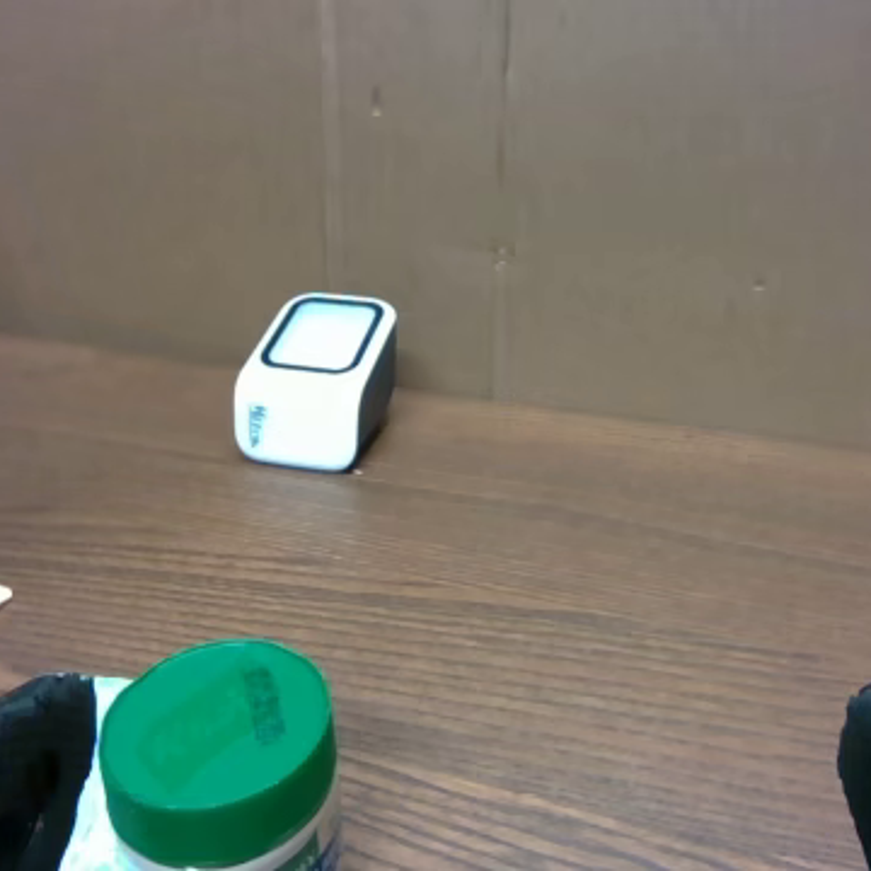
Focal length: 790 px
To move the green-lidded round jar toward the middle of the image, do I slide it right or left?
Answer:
Right.
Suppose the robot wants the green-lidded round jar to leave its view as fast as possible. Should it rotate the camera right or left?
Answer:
Right.
